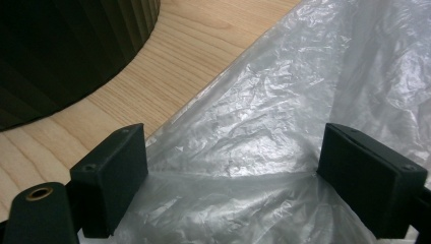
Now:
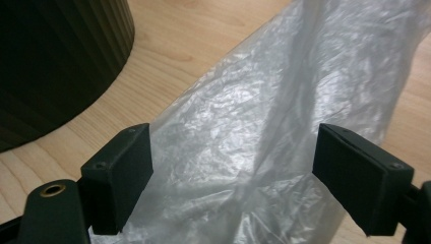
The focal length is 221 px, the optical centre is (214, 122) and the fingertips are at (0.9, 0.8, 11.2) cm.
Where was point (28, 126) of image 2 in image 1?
[45, 98]
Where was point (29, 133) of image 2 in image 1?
[45, 107]
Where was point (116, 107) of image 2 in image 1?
[147, 78]
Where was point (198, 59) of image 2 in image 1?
[239, 27]
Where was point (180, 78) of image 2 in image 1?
[220, 48]
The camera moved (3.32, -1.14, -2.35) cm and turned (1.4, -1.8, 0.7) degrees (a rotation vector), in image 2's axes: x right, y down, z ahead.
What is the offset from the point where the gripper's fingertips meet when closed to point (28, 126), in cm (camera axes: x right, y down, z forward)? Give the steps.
Match in image 1: (45, 98)
Lens distortion: small
Without the rotation = (45, 98) rotated by (-1.4, 1.8, -0.7) degrees = (56, 106)
Shift in x = 56 - 28 = 28 px
Pixels from centre = 56 - 214 = -158 px
Depth = (focal length * move right - pixels from centre * move ahead) / shift = (221 * 3.32 - (-158) * (-2.35)) / 28 = (733.72 - 371.3) / 28 = 362.42 / 28 = 12.9 cm
Right of the camera = (x - centre x) * depth / focal length = (28 - 214) * 12.9 / 221 = -10.9 cm
Down from the camera = (y - centre y) * depth / focal length = (126 - 122) * 12.9 / 221 = 0.2 cm
Offset = (right, down, depth) - fingertips = (-10.9, 0.2, 12.9) - (0.9, 0.8, 11.2) = (-11.8, -0.6, 1.7) cm
Would the fingertips close on that exact spot? no
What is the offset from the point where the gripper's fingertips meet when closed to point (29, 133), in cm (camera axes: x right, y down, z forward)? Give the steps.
Match in image 1: (45, 107)
Lens distortion: small
Without the rotation = (45, 107) rotated by (-1.4, 1.8, -0.7) degrees = (56, 115)
Shift in x = 56 - 29 = 27 px
Pixels from centre = 56 - 214 = -158 px
Depth = (focal length * move right - pixels from centre * move ahead) / shift = (221 * 3.32 - (-158) * (-2.35)) / 27 = (733.72 - 371.3) / 27 = 362.42 / 27 = 13.4 cm
Right of the camera = (x - centre x) * depth / focal length = (29 - 214) * 13.4 / 221 = -11.2 cm
Down from the camera = (y - centre y) * depth / focal length = (133 - 122) * 13.4 / 221 = 0.7 cm
Offset = (right, down, depth) - fingertips = (-11.2, 0.7, 13.4) - (0.9, 0.8, 11.2) = (-12.1, -0.1, 2.2) cm
Would the fingertips close on that exact spot? no
